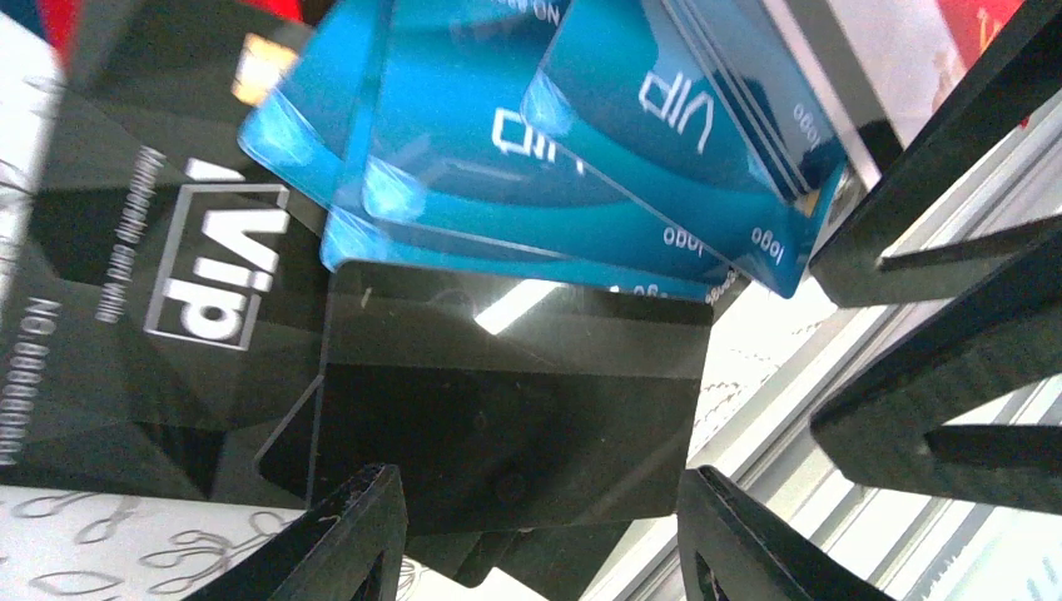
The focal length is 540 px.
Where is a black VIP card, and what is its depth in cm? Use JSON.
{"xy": [510, 385], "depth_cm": 11.2}
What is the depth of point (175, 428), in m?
0.093
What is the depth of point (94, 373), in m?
0.088
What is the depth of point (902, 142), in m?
0.149
